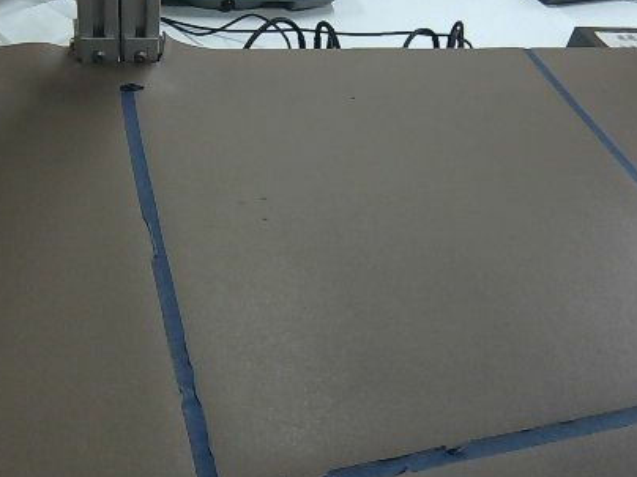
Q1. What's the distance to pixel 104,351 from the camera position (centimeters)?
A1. 39.6 centimeters

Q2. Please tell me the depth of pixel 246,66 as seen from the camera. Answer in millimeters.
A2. 621 millimeters

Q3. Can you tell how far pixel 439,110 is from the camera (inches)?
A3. 24.7 inches

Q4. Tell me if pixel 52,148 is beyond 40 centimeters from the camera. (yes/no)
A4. yes

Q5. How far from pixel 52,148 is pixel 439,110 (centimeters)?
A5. 31.6 centimeters

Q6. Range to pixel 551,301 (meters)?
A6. 0.485 meters

